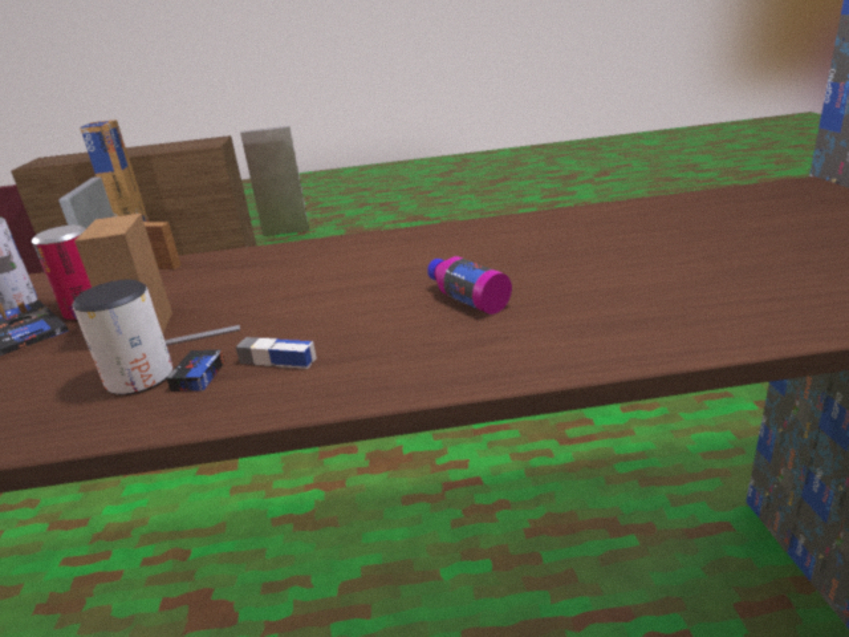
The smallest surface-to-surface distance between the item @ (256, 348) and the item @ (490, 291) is 19.3 cm.
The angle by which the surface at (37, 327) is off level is 2 degrees.
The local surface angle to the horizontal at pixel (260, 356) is 89 degrees.
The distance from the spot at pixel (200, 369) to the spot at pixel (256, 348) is 6.4 cm.
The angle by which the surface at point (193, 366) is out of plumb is 90 degrees.
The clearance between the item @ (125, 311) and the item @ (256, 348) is 7.7 cm.
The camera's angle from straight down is 63 degrees.
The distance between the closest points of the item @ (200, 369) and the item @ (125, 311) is 1.5 cm.
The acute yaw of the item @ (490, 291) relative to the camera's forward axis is 35 degrees.
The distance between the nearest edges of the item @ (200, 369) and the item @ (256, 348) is 2.0 cm.
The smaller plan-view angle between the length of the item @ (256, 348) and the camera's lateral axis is 16 degrees.
